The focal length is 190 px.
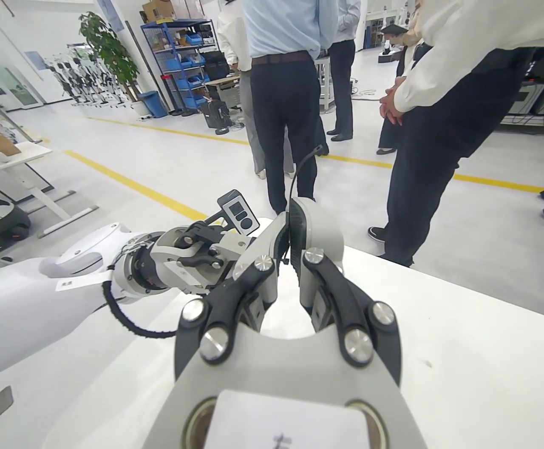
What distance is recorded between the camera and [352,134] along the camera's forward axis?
8.692 feet

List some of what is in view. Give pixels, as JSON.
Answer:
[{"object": "zip tie", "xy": [297, 169]}]

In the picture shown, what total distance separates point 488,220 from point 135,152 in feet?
14.256

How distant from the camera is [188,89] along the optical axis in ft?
13.560

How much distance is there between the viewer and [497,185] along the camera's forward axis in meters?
1.624

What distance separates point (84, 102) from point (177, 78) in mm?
3459

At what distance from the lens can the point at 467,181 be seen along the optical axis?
170.4cm

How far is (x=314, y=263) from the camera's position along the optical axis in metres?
0.083

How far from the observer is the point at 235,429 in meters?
0.041

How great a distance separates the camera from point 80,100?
5245mm

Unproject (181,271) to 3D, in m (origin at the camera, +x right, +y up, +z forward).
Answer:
(-0.101, -0.058, 0.179)

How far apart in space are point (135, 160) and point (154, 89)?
8.680 feet

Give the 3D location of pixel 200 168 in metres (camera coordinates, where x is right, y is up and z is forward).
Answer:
(-1.143, 0.537, 2.450)

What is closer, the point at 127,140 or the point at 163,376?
the point at 163,376

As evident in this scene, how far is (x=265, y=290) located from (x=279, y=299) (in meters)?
0.395

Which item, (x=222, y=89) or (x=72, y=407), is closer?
(x=72, y=407)

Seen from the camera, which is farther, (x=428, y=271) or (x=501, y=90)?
(x=428, y=271)

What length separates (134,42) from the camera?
3.779 meters
